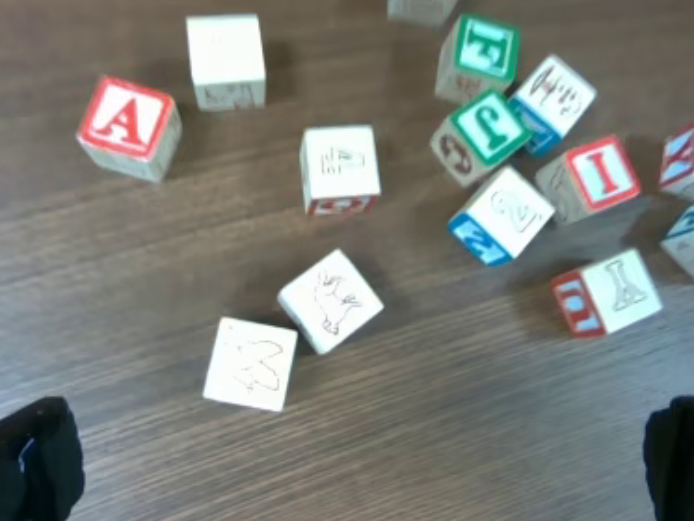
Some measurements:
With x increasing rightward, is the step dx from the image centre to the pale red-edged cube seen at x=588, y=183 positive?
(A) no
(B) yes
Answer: B
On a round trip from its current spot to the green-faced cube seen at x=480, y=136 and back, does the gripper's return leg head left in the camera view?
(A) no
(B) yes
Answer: B
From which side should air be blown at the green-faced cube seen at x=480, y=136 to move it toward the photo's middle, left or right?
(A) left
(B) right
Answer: B
